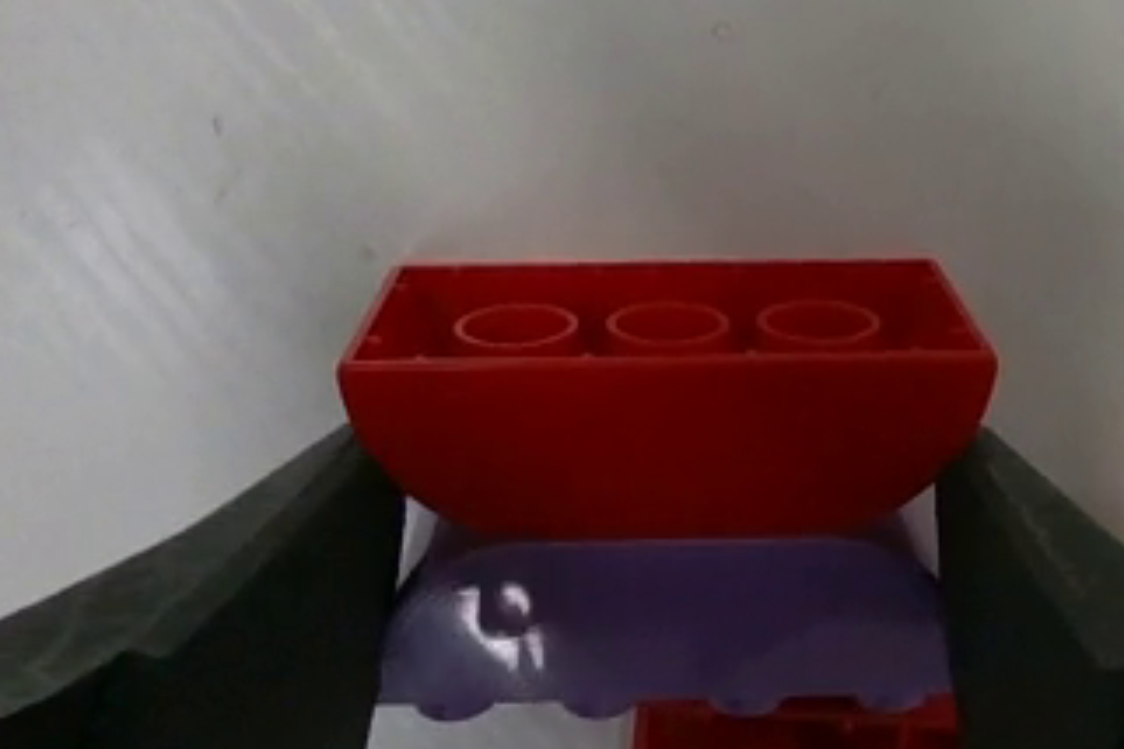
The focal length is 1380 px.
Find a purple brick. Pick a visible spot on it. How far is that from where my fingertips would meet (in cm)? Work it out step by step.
Where the fingertips would meet: at (666, 453), depth: about 14.9 cm
Purple brick: at (733, 621), depth: about 13.0 cm
Forward = object depth - fingertip depth = 13.0 - 14.9 = -1.9 cm
Right of the fingertips: about 0.7 cm
Down from the fingertips: about 1.4 cm
Straight-line distance = sqrt(forward^2 + right^2 + down^2) = sqrt((-1.9)^2 + 0.7^2 + 1.4^2) = 2.5 cm
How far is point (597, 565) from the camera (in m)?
0.13
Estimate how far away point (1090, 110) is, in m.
0.16
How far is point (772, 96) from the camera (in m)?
0.15
